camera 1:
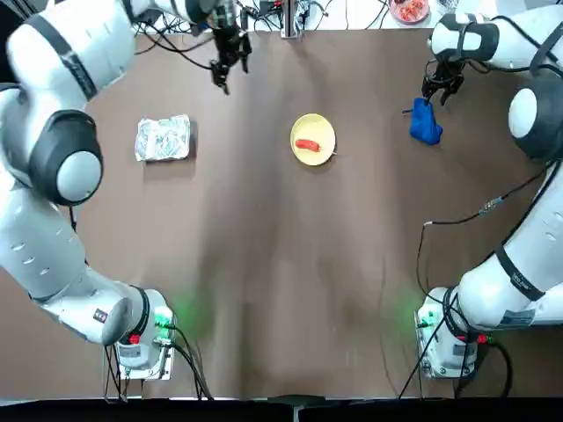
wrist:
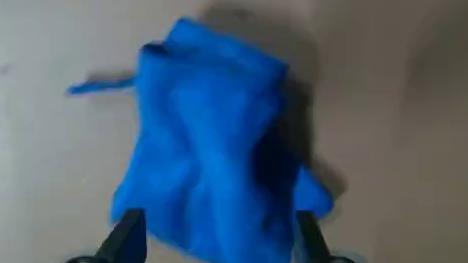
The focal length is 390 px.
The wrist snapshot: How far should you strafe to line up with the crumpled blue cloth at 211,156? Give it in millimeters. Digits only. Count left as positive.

8

